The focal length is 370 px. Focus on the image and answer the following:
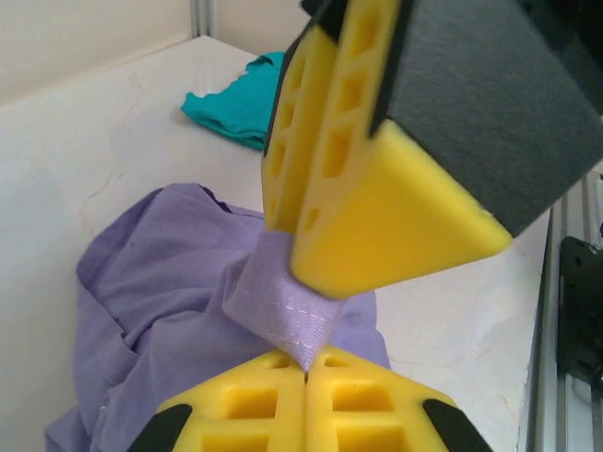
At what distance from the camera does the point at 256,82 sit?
56.7cm

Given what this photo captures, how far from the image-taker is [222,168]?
473mm

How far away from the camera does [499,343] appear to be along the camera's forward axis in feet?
1.154

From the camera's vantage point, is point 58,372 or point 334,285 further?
point 58,372

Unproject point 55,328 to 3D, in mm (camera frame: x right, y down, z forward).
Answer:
(-204, 85, 303)

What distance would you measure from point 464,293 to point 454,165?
0.368 metres

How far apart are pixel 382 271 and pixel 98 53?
710 mm

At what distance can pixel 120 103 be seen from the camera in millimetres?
544

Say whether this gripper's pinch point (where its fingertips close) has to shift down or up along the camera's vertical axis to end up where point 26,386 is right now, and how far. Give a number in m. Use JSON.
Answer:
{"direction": "down", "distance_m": 0.084}

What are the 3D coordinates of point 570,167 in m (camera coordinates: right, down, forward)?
(0.051, -0.011, 0.070)

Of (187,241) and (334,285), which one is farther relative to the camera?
(187,241)

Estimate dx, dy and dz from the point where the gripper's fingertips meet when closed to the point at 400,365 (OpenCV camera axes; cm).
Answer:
(8.5, 8.8, 22.9)

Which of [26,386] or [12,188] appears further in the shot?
[12,188]

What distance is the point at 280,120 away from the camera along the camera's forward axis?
109 mm

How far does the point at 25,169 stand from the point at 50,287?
7.10 inches

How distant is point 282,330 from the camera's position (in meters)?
0.081

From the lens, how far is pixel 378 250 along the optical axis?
7.0cm

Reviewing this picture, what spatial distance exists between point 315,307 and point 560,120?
0.060 m

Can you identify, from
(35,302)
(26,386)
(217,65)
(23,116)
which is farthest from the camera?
(217,65)

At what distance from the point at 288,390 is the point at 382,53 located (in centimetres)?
6.2

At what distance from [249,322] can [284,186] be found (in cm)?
3.4

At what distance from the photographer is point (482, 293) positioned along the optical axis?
392 millimetres

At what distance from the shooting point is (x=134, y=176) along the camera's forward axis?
441mm

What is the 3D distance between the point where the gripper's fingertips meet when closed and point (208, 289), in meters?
0.185

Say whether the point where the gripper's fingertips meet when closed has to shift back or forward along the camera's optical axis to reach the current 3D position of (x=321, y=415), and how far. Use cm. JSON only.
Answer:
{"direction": "back", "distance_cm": 3.3}

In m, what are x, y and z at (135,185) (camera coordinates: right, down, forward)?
(-0.194, -0.046, 0.429)

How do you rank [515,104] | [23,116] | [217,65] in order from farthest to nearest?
[217,65] → [23,116] → [515,104]
